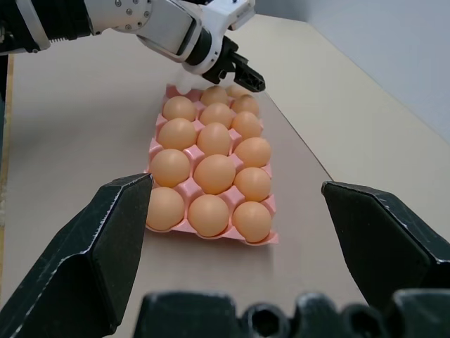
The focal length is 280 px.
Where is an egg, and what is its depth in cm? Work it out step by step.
Location: (208, 214)
Opposite edges: (195, 200), (223, 230)
Span in pixels = sqrt((223 - 195)^2 + (230 - 200)^2) = 41 px
True span ≈ 3.8 cm
Distance from the camera = focal length * true span / span in pixels = 280 * 3.8 / 41 = 26.0 cm
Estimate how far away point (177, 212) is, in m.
0.245
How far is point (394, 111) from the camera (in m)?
0.601
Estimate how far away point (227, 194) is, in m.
0.282
